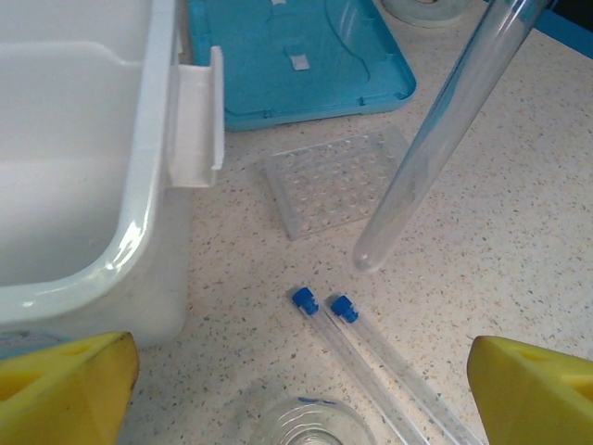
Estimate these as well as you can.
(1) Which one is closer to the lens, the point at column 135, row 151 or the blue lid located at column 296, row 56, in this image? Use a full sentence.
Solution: When the point at column 135, row 151 and the blue lid located at column 296, row 56 are compared by distance to the camera, the closer is the point at column 135, row 151.
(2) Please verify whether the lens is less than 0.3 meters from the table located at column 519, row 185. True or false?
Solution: false
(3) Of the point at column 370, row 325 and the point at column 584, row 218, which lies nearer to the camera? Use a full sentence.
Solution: Comparing the point at column 370, row 325 and the point at column 584, row 218, the smaller distance from the camera belongs to the point at column 370, row 325.
